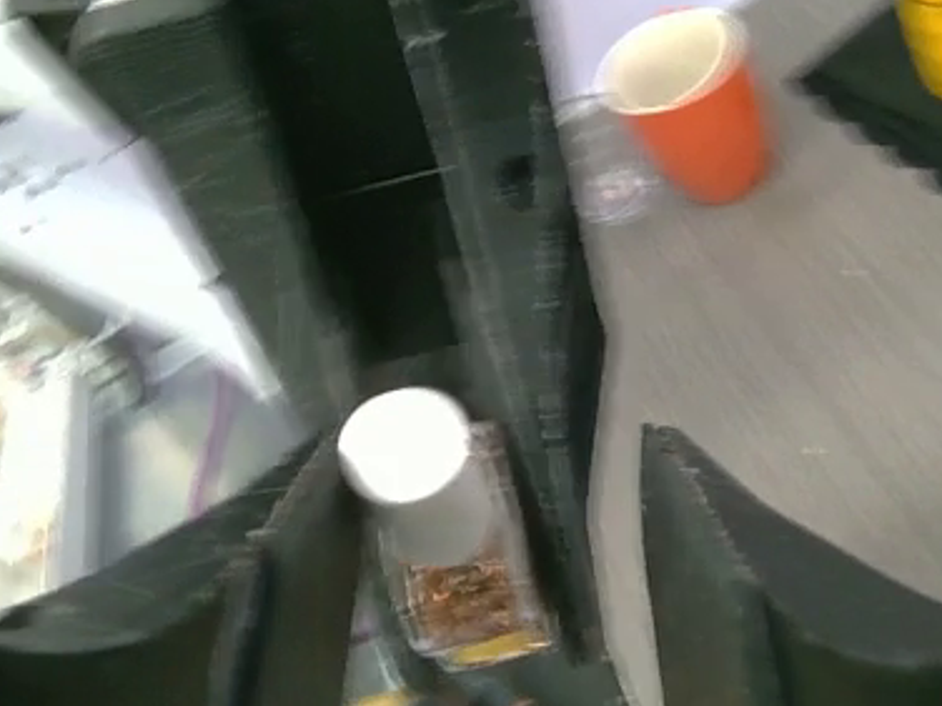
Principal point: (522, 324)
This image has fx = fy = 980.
Q: Where would the orange cup be in the camera's coordinate system (x right, y down, z forward)? Give x, y, z in metres.
A: [0.094, -0.151, 0.597]
